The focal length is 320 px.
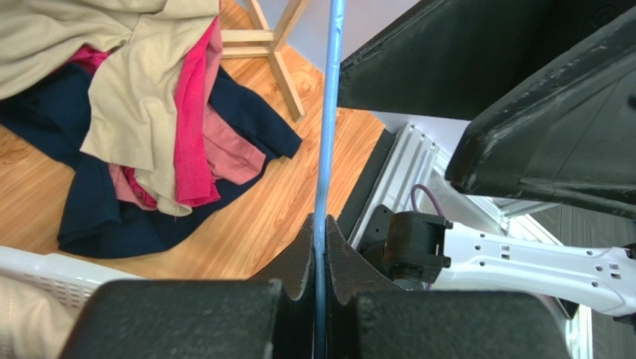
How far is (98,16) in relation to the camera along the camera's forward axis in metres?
0.356

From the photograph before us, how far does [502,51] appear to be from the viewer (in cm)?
11.4

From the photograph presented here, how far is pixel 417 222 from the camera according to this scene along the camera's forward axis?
390mm

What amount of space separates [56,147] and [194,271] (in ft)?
0.682

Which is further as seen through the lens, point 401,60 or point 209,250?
point 209,250

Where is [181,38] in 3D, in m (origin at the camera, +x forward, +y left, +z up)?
(0.403, 0.179, 0.181)

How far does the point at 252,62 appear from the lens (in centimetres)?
54.2

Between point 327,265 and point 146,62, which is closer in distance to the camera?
point 327,265

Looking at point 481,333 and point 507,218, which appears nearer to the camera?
point 481,333

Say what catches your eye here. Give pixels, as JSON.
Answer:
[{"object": "thin blue hanger", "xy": [329, 111]}]

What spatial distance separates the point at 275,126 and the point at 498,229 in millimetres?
516

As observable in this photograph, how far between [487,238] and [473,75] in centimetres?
31.1

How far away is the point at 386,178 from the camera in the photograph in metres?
0.587

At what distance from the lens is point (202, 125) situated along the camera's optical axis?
0.448 meters

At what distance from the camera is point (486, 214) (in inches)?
26.81

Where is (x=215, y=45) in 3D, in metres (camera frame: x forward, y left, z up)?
(0.442, 0.149, 0.188)

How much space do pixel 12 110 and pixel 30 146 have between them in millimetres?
40

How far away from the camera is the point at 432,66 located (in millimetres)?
104
